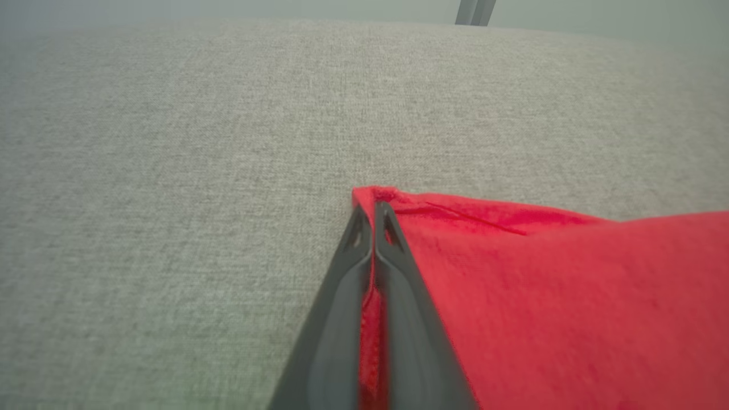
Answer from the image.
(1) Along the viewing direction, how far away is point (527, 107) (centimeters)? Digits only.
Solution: 14.7
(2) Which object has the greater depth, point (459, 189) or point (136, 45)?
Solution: point (136, 45)
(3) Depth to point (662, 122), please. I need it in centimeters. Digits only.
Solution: 14.5
